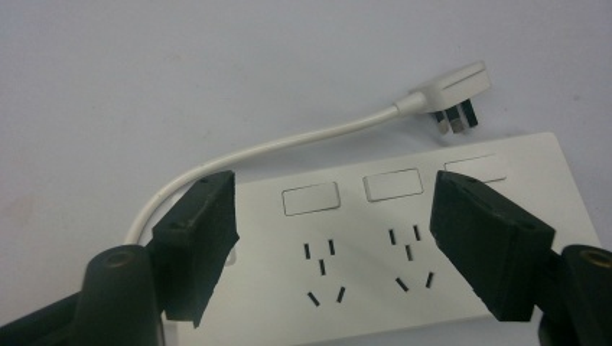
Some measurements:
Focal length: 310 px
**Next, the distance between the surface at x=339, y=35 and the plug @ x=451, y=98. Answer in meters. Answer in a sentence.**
The distance separating the surface at x=339, y=35 and the plug @ x=451, y=98 is roughly 0.096m.

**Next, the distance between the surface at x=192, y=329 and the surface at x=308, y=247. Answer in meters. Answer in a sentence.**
The distance separating the surface at x=192, y=329 and the surface at x=308, y=247 is roughly 0.070m.

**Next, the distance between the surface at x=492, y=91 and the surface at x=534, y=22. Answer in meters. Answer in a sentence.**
The distance separating the surface at x=492, y=91 and the surface at x=534, y=22 is roughly 0.061m.

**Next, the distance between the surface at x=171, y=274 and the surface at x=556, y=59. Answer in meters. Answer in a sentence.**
The distance separating the surface at x=171, y=274 and the surface at x=556, y=59 is roughly 0.254m.

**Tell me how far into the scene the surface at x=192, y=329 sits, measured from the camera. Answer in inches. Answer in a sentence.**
From where the picture was taken, the surface at x=192, y=329 is about 6.1in away.

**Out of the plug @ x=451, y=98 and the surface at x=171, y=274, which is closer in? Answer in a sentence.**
In the comparison between the plug @ x=451, y=98 and the surface at x=171, y=274, the closer to the camera is the surface at x=171, y=274.

